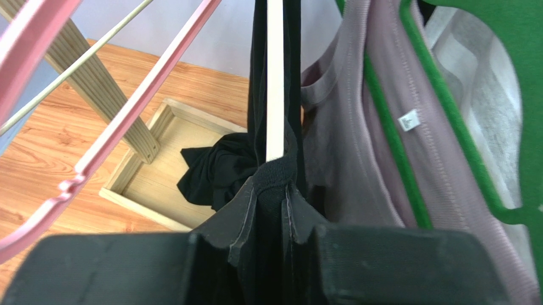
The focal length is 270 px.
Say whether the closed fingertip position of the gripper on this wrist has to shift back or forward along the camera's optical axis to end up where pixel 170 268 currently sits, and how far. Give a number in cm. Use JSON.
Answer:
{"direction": "back", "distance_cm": 11.7}

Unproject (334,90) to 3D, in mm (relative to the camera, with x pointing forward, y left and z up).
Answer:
(270, -66, 60)

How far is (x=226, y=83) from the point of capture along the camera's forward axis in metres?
0.667

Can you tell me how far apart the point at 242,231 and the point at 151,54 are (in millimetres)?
732

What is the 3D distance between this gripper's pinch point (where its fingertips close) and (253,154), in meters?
0.365

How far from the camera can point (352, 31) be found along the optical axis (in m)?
0.226

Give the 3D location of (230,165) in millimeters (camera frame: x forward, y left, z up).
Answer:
(503, 68, -25)

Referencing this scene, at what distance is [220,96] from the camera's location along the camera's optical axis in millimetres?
652

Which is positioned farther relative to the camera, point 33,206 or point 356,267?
point 33,206

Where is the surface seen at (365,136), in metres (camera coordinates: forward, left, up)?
(0.236, -0.085, 0.013)

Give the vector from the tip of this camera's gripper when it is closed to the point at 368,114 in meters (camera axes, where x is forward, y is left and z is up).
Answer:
(0.088, -0.088, 0.049)

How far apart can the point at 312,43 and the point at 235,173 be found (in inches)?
11.22

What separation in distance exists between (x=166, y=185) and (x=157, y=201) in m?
0.036

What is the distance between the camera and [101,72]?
35.7 centimetres

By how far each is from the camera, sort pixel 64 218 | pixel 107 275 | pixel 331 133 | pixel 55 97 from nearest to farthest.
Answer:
pixel 107 275
pixel 331 133
pixel 64 218
pixel 55 97

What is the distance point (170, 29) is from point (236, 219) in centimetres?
61.8

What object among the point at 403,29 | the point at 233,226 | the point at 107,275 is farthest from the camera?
the point at 403,29

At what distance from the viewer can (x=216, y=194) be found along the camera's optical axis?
1.626ft

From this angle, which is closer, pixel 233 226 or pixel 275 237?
pixel 233 226

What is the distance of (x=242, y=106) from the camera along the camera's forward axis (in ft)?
2.113

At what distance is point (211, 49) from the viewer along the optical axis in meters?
0.619

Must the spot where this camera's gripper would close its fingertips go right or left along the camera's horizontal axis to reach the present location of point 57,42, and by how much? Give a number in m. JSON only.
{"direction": "left", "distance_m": 0.221}

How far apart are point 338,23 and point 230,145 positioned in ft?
0.961

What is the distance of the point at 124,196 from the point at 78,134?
0.189m

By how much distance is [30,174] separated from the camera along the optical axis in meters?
0.556

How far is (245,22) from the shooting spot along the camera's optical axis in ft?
1.718
